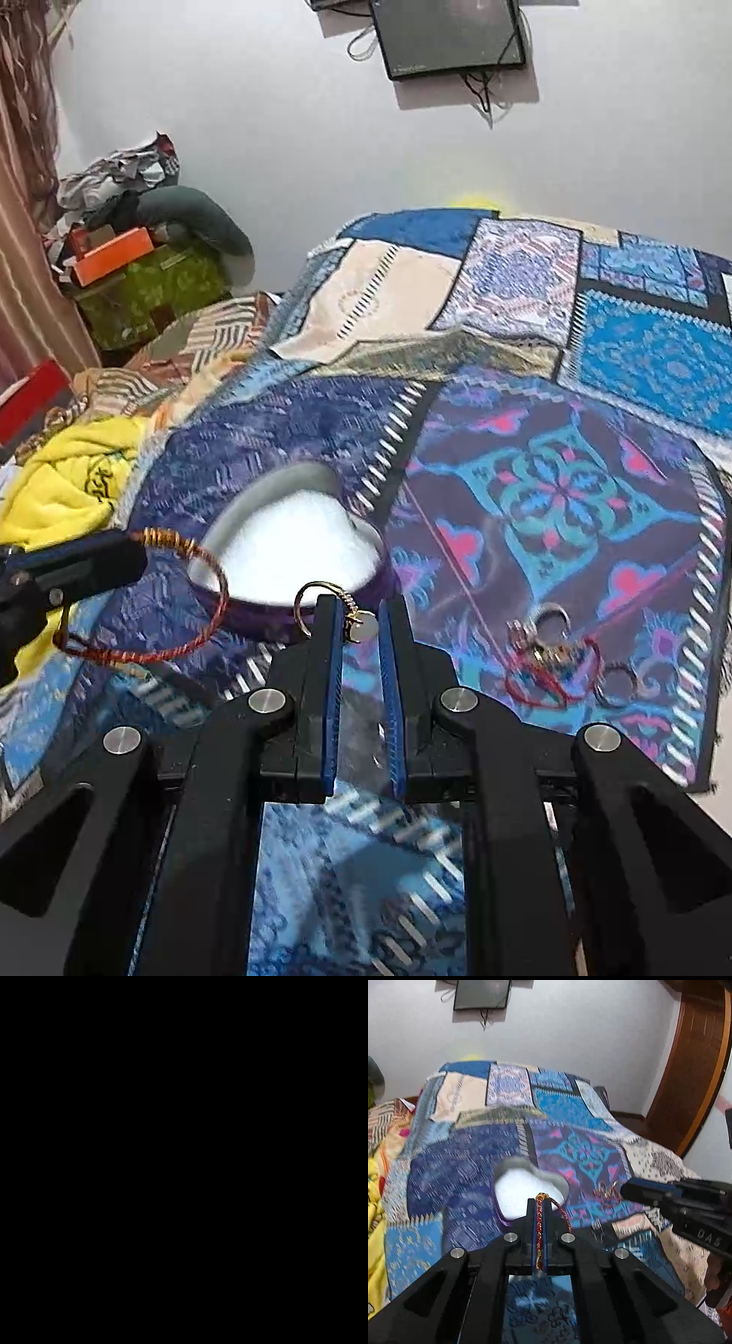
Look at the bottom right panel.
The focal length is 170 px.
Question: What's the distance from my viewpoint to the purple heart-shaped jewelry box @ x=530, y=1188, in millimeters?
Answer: The purple heart-shaped jewelry box @ x=530, y=1188 sits about 220 mm away.

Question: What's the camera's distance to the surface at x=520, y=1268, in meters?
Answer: 0.067 m.

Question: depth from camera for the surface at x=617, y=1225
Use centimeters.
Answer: 23.4 cm.

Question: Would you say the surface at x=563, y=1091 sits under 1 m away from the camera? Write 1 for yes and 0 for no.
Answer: 1

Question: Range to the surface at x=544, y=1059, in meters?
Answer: Looks like 1.312 m.

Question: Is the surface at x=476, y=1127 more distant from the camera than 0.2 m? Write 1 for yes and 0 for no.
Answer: 1

